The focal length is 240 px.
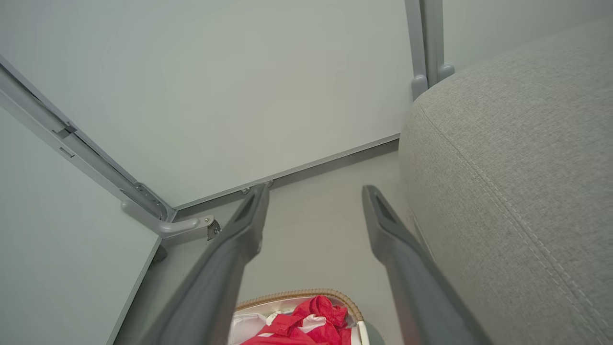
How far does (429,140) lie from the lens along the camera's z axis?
0.308 m

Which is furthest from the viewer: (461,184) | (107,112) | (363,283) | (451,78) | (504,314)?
(107,112)

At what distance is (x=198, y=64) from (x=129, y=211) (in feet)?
1.540

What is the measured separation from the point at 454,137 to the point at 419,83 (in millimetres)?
375

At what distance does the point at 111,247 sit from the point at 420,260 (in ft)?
2.611

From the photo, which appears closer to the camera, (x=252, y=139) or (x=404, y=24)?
(x=404, y=24)

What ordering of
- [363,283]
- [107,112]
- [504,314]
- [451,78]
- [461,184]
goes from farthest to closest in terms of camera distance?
[107,112]
[363,283]
[451,78]
[461,184]
[504,314]

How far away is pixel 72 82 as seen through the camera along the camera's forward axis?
21.65 inches

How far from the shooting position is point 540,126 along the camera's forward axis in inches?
8.31

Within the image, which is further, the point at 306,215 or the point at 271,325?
the point at 306,215

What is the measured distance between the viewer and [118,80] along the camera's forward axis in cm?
55.9

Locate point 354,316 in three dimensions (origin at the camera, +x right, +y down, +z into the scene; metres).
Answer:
(0.069, 0.209, 0.335)

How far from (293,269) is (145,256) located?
0.464 m

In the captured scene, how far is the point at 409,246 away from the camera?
0.250 feet

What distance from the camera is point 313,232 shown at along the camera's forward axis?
2.094 ft

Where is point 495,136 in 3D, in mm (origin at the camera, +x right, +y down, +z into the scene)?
(192, -35, 234)

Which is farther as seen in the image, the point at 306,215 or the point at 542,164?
the point at 306,215

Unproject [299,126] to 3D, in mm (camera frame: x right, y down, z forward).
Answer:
(-21, -124, 662)

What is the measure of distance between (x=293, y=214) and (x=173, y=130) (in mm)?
421

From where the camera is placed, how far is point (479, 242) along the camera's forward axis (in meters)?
0.214

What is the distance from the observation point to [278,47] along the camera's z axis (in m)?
0.532

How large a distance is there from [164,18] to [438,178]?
59.8cm

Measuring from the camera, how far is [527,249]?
17.5 cm
